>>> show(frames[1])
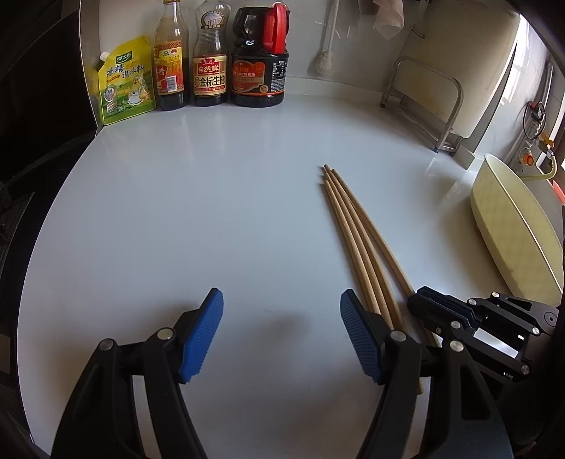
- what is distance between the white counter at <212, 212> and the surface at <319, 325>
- 5.0 in
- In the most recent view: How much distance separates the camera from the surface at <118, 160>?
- 8.7 in
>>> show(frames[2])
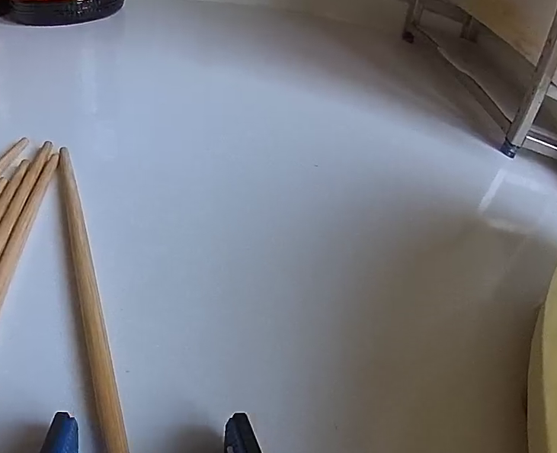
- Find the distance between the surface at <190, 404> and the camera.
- 5.1 in
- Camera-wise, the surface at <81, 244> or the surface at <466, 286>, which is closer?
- the surface at <81, 244>
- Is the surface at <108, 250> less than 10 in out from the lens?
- yes
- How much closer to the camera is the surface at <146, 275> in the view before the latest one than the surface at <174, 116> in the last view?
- 4.2 in
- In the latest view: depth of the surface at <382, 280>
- 7.4 in
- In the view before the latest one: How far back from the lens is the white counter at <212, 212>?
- 7.1 in
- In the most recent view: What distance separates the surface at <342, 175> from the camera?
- 9.3 in
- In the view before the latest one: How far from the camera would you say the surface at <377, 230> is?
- 7.2 in
